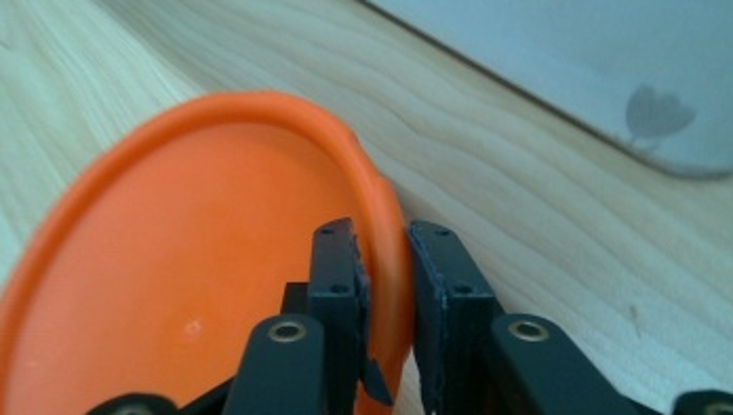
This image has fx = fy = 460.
Which of these two is further from the camera: the surface at x=689, y=146, the surface at x=32, y=87? Return JSON.
Answer: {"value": "surface at x=32, y=87"}
Report the depth value at the surface at x=603, y=365. (in cm) Return JSON.
Answer: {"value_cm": 13.2}
Is the surface at x=218, y=241 in front of the surface at x=441, y=270, as seen from the camera? Return JSON.
Answer: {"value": false}
Is the surface at x=137, y=3 set back farther from the camera than the surface at x=719, y=74? Return JSON.
Answer: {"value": true}
Distance from the surface at x=603, y=365 to the surface at x=689, y=146, in cm? Return JSON.
Answer: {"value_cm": 7.3}
